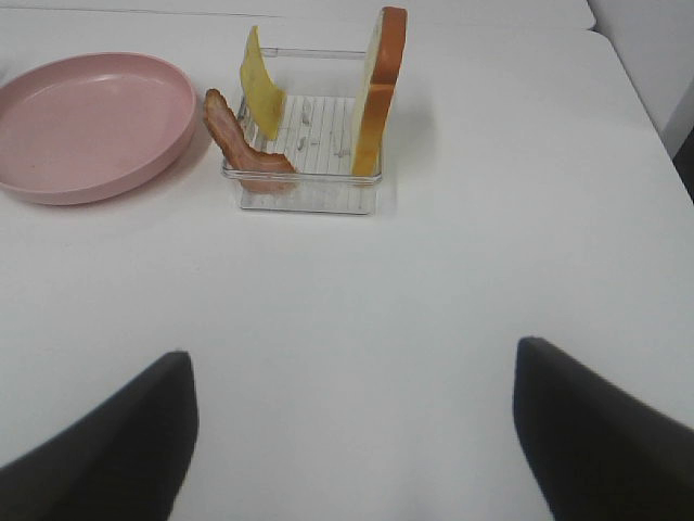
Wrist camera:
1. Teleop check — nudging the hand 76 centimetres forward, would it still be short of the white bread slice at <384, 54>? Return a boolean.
False
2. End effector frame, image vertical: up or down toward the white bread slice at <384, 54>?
Move up in the image.
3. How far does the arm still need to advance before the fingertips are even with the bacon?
34.2 centimetres.
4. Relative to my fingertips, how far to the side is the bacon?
For the bacon: 9.2 centimetres left.
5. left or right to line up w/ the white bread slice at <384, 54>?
Right, that's it.
